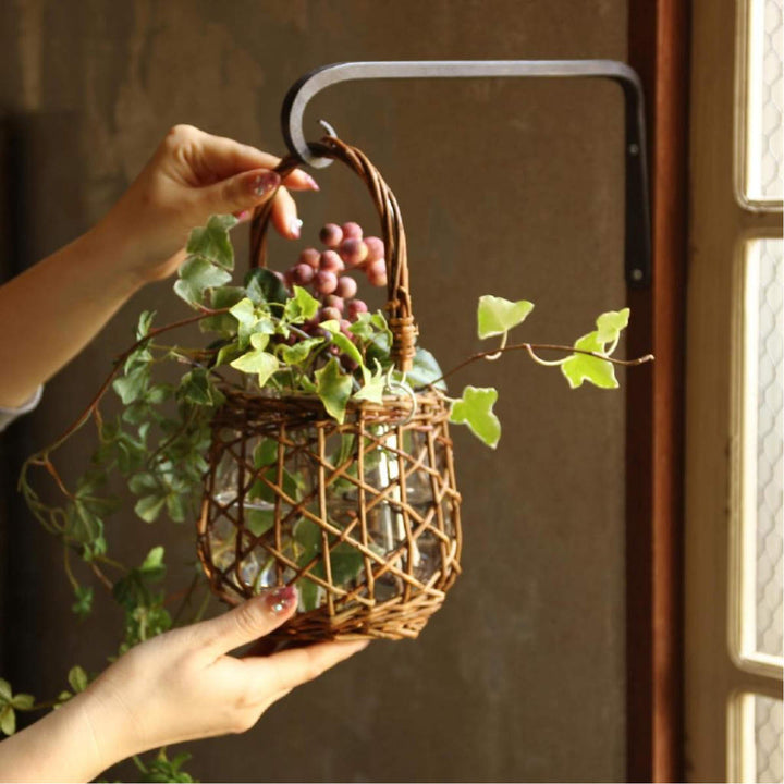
The distance between the lens and the basket handle is ninety-one centimetres.
The distance between the lens and the wicker basket seen at (x=338, y=481) is ninety-six centimetres.
The distance between the lens and point (x=525, y=228) is one hundred twenty-two centimetres.
The distance between the lens and the window glass pane seen at (x=764, y=445) is one hundred twelve centimetres.
